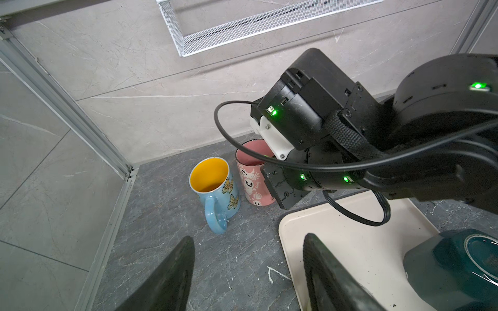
1. how far the cream plastic tray located at (369, 249) from gripper fingers
Measure in m. Roughly is fine. Leave out the unit.
0.33
2. Which way is the mug located at (206, 182) from the fingertips, left or right, and how far (m)? Roughly is fine.
0.09 left
3. I'd like the distance from the camera to the mug located at (206, 182). Measure in m. Roughly is fine. Leave out the unit.
0.39
